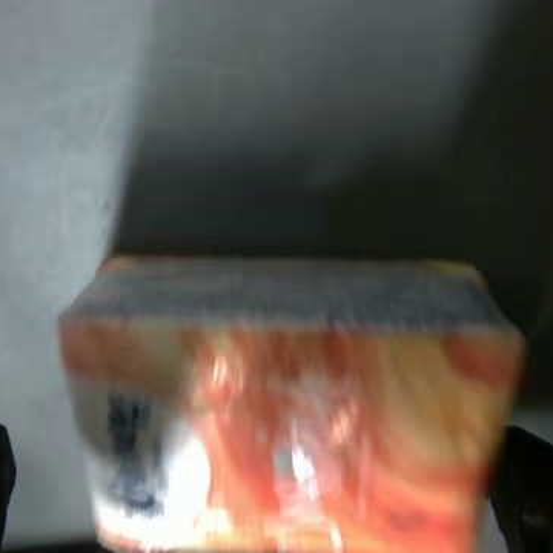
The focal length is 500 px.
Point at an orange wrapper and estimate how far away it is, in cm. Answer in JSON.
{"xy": [292, 384], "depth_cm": 7.6}
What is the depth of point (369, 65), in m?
0.08
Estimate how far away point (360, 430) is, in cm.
7.7
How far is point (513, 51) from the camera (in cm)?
7.9
